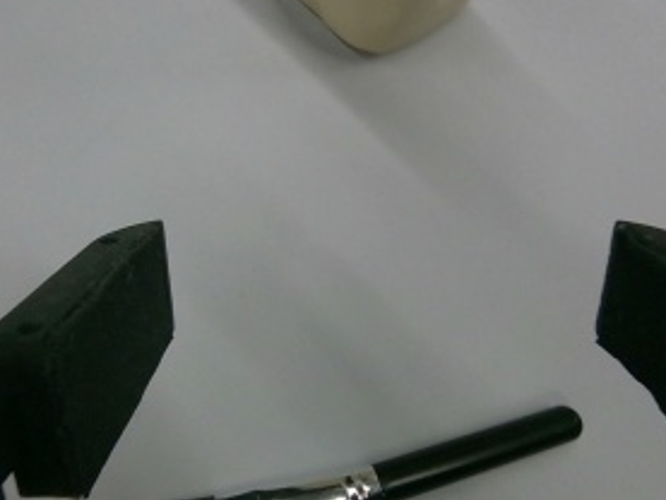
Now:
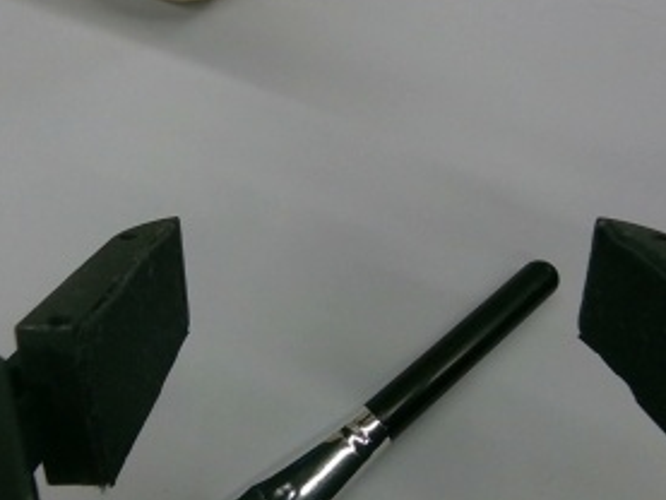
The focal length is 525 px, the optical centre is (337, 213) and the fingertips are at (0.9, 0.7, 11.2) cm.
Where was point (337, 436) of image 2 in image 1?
[339, 482]
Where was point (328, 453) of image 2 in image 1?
[327, 493]
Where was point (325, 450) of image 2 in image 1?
[325, 490]
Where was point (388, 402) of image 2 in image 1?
[393, 472]
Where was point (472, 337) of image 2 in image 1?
[483, 449]
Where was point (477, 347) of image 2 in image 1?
[485, 460]
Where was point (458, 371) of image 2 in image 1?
[461, 473]
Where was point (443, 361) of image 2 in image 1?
[452, 459]
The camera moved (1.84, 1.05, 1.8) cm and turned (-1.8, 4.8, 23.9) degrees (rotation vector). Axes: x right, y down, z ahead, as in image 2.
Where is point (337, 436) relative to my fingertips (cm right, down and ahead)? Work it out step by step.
Match in image 1: (339, 482)
Lens distortion: small
Corrected for the turn = (339, 482) rotated by (1.8, -4.8, -23.9) degrees = (400, 446)
Shift in x = 400 - 337 = 63 px
Pixels from centre = 400 - 337 = 63 px
Depth = (focal length * move right - pixels from centre * move ahead) / shift = (525 * 1.84 - 63 * 1.8) / 63 = (966 - 113.4) / 63 = 852.6 / 63 = 13.5 cm
Right of the camera = (x - centre x) * depth / focal length = (337 - 337) * 13.5 / 525 = 0.0 cm
Down from the camera = (y - centre y) * depth / focal length = (436 - 213) * 13.5 / 525 = 5.7 cm
From the fingertips = (right, down, depth) - fingertips = (0.0, 5.7, 13.5) - (0.9, 0.7, 11.2) = (-0.9, 5.0, 2.3) cm
Between the fingers? no
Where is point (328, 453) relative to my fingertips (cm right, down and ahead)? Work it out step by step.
Match in image 1: (327, 493)
Lens distortion: small
Corrected for the turn = (327, 493) rotated by (1.8, -4.8, -23.9) degrees = (394, 461)
Shift in x = 394 - 328 = 66 px
Pixels from centre = 394 - 337 = 57 px
Depth = (focal length * move right - pixels from centre * move ahead) / shift = (525 * 1.84 - 57 * 1.8) / 66 = (966 - 102.6) / 66 = 863.4 / 66 = 13.1 cm
Right of the camera = (x - centre x) * depth / focal length = (328 - 337) * 13.1 / 525 = -0.2 cm
Down from the camera = (y - centre y) * depth / focal length = (453 - 213) * 13.1 / 525 = 6.0 cm
From the fingertips = (right, down, depth) - fingertips = (-0.2, 6.0, 13.1) - (0.9, 0.7, 11.2) = (-1.1, 5.3, 1.9) cm
Between the fingers? no
